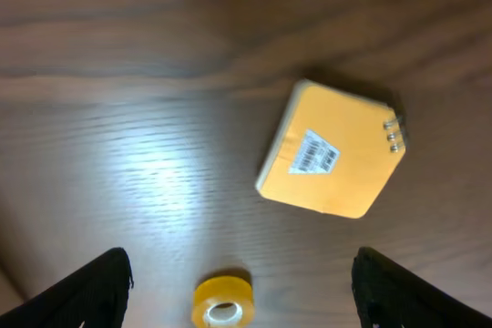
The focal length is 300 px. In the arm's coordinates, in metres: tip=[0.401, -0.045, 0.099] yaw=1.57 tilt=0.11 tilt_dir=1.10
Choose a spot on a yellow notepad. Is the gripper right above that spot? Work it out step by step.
Yellow notepad: pixel (338, 148)
Where the gripper would land: (223, 137)
Offset right in the picture ≈ 0.071 m
Offset up in the picture ≈ -0.003 m
Picture right, in the arm's axes = (cos(yaw), sin(yaw)) = (cos(1.57), sin(1.57)) = (0.001, 1.000)
Picture up, in the arm's axes = (-sin(yaw), cos(yaw)) = (-1.000, 0.001)
Move = offset right · picture right + offset up · picture up = 0.071 · (0.001, 1.000) + (-0.003) · (-1.000, 0.001) = (0.003, 0.071) m
New position = tip + move = (0.401, -0.045) + (0.003, 0.071) = (0.404, 0.026) m
Distance to move = √(0.003² + 0.071²) = 0.071 m
Lined up (within 0.02 m)? 0.071 ≥ 0.02, so no
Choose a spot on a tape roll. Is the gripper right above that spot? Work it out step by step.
Tape roll: pixel (222, 295)
Where the gripper would land: (223, 137)
Offset right in the picture ≈ -0.004 m
Offset up in the picture ≈ -0.140 m
Picture right, in the arm's axes = (cos(yaw), sin(yaw)) = (cos(1.57), sin(1.57)) = (0.001, 1.000)
Picture up, in the arm's axes = (-sin(yaw), cos(yaw)) = (-1.000, 0.001)
Move = offset right · picture right + offset up · picture up = -0.004 · (0.001, 1.000) + (-0.140) · (-1.000, 0.001) = (0.140, -0.004) m
New position = tip + move = (0.401, -0.045) + (0.140, -0.004) = (0.541, -0.049) m
Distance to move = √(0.140² + (-0.004)²) = 0.140 m
Lined up (within 0.02 m)? 0.140 ≥ 0.02, so no
